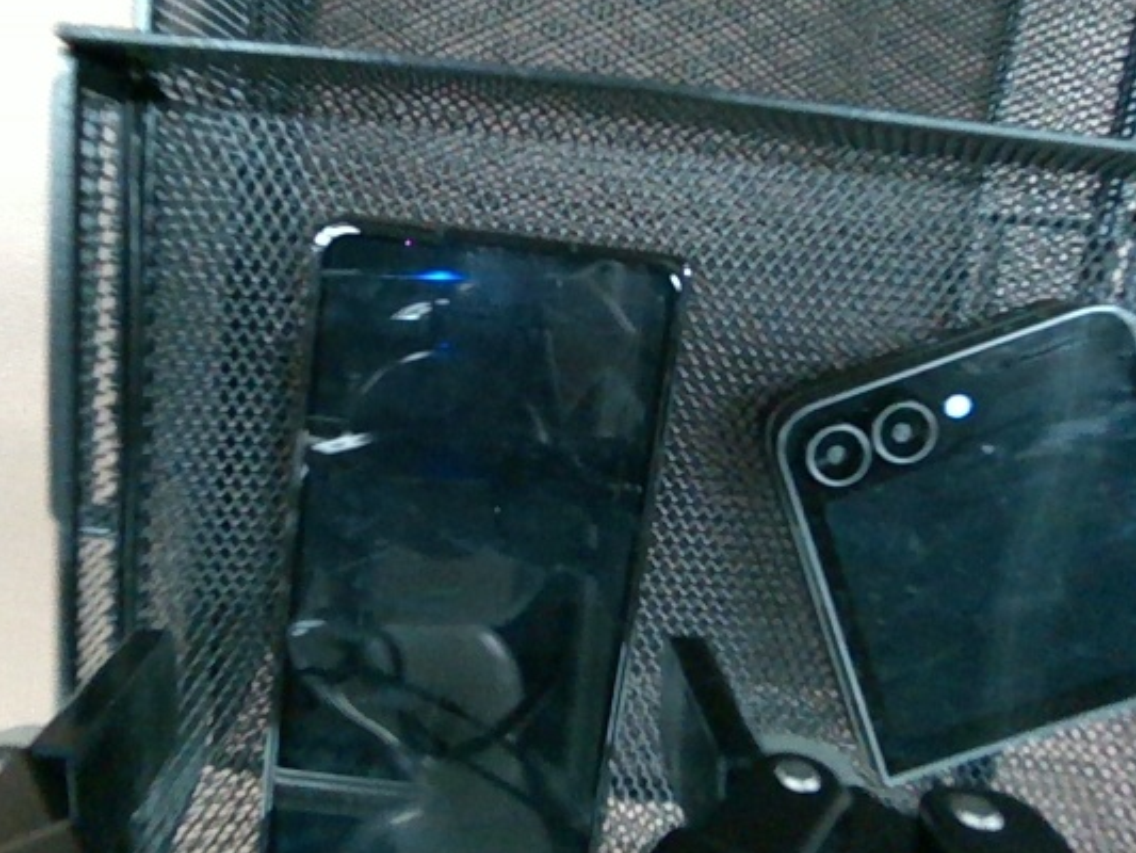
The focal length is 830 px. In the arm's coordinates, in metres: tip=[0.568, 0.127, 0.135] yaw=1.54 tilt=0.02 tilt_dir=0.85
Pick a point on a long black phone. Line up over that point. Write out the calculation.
Long black phone: pixel (476, 566)
Spot straight below the gripper: (426, 651)
Offset right in the image ≈ 0.010 m
Offset up in the image ≈ 0.017 m
Image right, in the arm's axes = (cos(yaw), sin(yaw)) = (cos(1.54), sin(1.54)) = (0.031, 1.000)
Image up, in the arm's axes = (-sin(yaw), cos(yaw)) = (-1.000, 0.031)
Move = offset right × image right + offset up × image up = 0.010 × (0.031, 1.000) + 0.017 × (-1.000, 0.031) = (-0.017, 0.011) m
Target = tip + move = (0.568, 0.127) + (-0.017, 0.011) = (0.551, 0.138) m
Length of the move = √((-0.017)² + 0.011²) = 0.02025 m
Lined up before the move (within 0.02 m)? 0.02025 ≥ 0.02, so no
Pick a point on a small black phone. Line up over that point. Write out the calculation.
Small black phone: pixel (998, 536)
Spot straight below the gripper: (426, 651)
Offset right in the image ≈ 0.111 m
Offset up in the image ≈ 0.023 m
Image right, in the arm's axes = (cos(yaw), sin(yaw)) = (cos(1.54), sin(1.54)) = (0.031, 1.000)
Image up, in the arm's axes = (-sin(yaw), cos(yaw)) = (-1.000, 0.031)
Move = offset right × image right + offset up × image up = 0.111 × (0.031, 1.000) + 0.023 × (-1.000, 0.031) = (-0.020, 0.112) m
Target = tip + move = (0.568, 0.127) + (-0.020, 0.112) = (0.548, 0.239) m
Length of the move = √((-0.020)² + 0.112²) = 0.114 m
Lined up before the move (within 0.02 m)? 0.114 ≥ 0.02, so no
